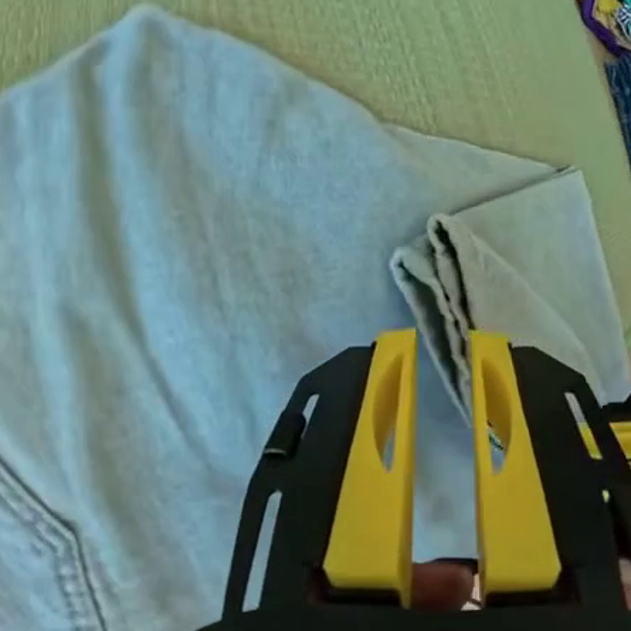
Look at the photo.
the point at (531, 94) depth value	16.6 inches
nearer to lens (the point at (132, 304) / the point at (518, 51))	the point at (132, 304)
the point at (514, 594) / the point at (132, 304) distance	7.6 inches
measured depth of the point at (560, 464)	2.6 inches
the point at (282, 202) vs the point at (509, 583) farther	the point at (282, 202)
